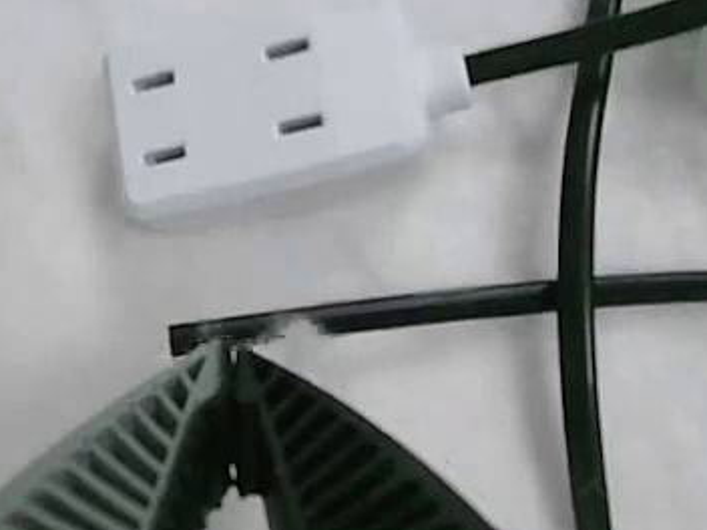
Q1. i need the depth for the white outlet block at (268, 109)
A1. roughly 133 millimeters

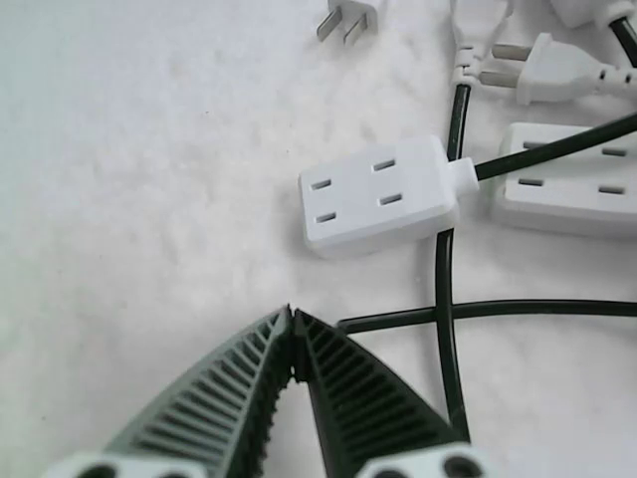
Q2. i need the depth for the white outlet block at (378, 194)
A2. roughly 136 millimeters

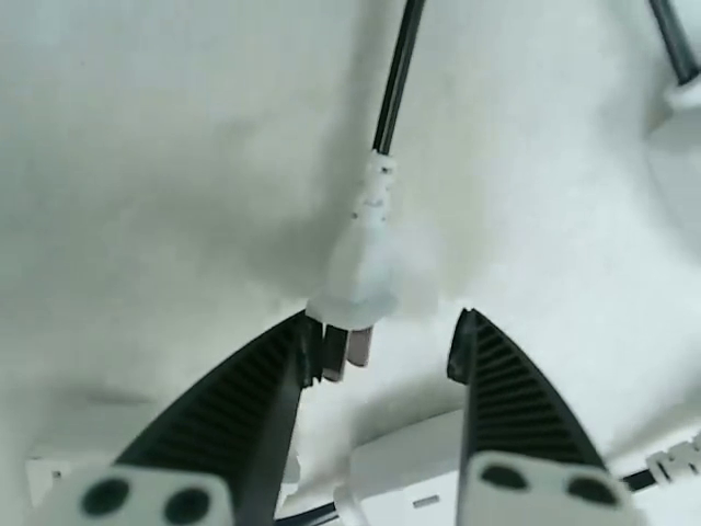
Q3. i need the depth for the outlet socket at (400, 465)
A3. roughly 138 millimeters

